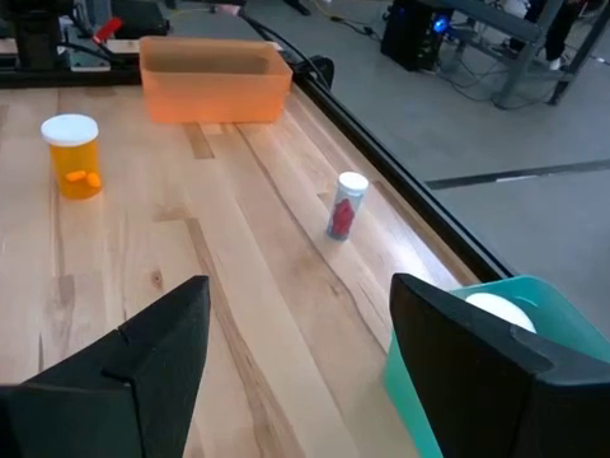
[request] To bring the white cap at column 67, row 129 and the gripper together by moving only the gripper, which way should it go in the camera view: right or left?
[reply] left
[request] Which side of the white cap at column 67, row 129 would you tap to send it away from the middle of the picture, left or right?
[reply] right
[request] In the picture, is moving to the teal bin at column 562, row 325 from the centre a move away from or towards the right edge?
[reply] towards
